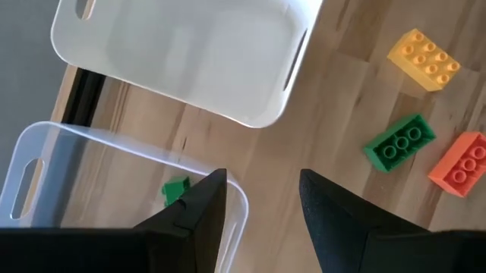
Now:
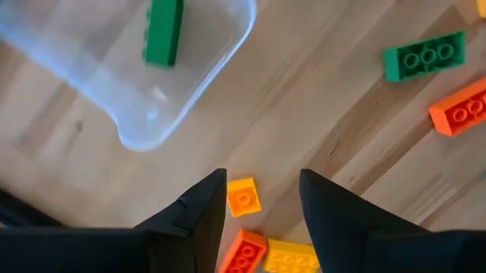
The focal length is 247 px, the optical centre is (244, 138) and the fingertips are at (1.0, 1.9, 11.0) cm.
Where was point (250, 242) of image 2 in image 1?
out of view
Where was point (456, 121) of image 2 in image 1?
[458, 183]
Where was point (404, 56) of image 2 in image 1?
[381, 150]
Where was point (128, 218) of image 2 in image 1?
out of view
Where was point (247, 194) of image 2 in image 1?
out of view
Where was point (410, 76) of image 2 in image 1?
[395, 163]
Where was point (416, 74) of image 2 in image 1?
[399, 160]
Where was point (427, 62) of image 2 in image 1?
[404, 147]
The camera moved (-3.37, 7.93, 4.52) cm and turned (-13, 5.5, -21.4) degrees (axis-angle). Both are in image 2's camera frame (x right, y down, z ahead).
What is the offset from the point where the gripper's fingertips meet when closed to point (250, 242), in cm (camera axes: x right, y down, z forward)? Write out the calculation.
Same point in image 1: out of view, so can't triangulate
Depth ≈ 27.8 cm
Right of the camera = (x - centre x) × depth / focal length = (250 - 244) × 27.8 / 247 = 0.7 cm
Down from the camera = (y - centre y) × depth / focal length = (242 - 138) × 27.8 / 247 = 11.7 cm
Offset = (right, down, depth) - fingertips = (0.7, 11.7, 27.8) - (1.0, 1.9, 11.0) = (-0.3, 9.8, 16.8) cm
Between the fingers? no
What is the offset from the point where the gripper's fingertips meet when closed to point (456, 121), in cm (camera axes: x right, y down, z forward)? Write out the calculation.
Same point in image 1: (458, 183)
Lens distortion: small
Corrected for the turn = (458, 183) rotated by (13, -5.5, 21.4) degrees = (394, 189)
Parallax in y = 189 - 121 = 68 px
Pixels from centre = 189 - 138 = 51 px
Depth = (focal length × move down - pixels from centre × move ahead) / parallax = (247 × 7.93 - 51 × 4.52) / 68 = (1958.71 - 230.52) / 68 = 1728.19 / 68 = 25.4 cm
Right of the camera ≈ 22.1 cm
Down from the camera ≈ -1.8 cm
Offset = (right, down, depth) - fingertips = (22.1, -1.8, 25.4) - (1.0, 1.9, 11.0) = (21.1, -3.7, 14.4) cm
Between the fingers? no
